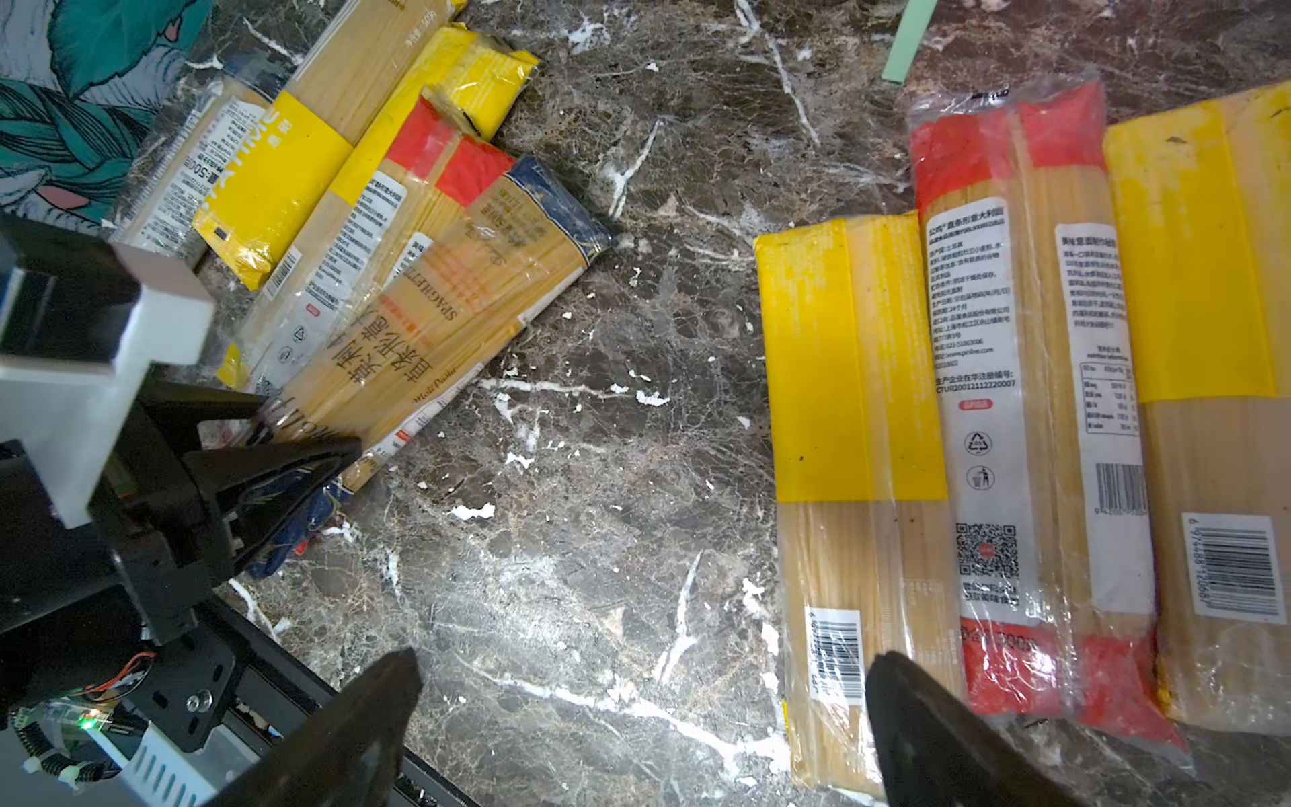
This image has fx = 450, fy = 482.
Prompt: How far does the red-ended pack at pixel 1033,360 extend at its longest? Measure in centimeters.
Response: around 28.2 centimeters

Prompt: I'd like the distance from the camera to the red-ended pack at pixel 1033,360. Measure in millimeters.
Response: around 210 millimeters

